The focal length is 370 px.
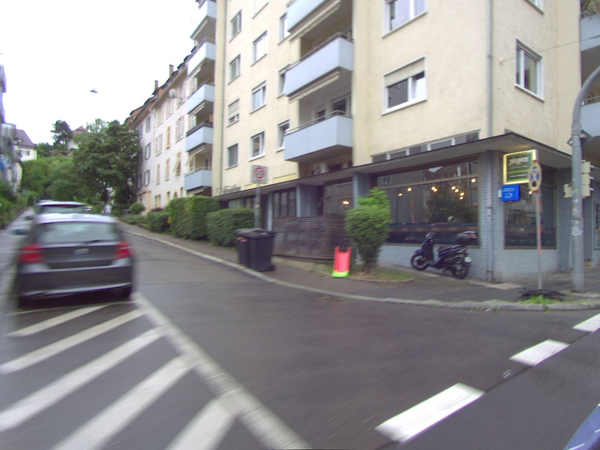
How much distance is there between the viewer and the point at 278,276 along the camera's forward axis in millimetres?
9665

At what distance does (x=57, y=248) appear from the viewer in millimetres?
5570

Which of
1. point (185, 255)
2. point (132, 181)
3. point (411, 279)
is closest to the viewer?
point (411, 279)

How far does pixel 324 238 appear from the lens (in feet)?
35.5

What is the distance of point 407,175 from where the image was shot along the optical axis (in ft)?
48.5

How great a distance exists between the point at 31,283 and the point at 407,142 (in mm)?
10539

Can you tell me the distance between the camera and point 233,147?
79.0 ft

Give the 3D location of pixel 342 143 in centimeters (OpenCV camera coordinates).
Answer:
(150, -279, 1316)

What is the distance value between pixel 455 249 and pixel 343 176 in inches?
233

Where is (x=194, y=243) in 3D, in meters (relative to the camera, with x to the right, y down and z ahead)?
(-5.06, 0.84, 18.10)

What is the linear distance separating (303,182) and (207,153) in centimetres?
1351

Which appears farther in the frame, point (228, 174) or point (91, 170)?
point (91, 170)

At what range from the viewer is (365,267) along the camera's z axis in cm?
1010

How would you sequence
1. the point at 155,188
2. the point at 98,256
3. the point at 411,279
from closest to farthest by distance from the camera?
the point at 98,256, the point at 411,279, the point at 155,188

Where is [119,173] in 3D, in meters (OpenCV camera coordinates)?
(-20.47, -5.63, 42.82)

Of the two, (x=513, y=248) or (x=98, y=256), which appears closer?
(x=98, y=256)

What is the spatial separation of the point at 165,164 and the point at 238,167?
17167 millimetres

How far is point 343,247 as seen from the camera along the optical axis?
1179 centimetres

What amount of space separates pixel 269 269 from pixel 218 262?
98.1 inches

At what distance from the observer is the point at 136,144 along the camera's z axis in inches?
1751

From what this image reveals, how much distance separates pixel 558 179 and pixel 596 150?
305 cm

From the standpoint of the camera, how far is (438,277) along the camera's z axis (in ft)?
32.2

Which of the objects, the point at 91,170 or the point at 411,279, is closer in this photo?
the point at 411,279
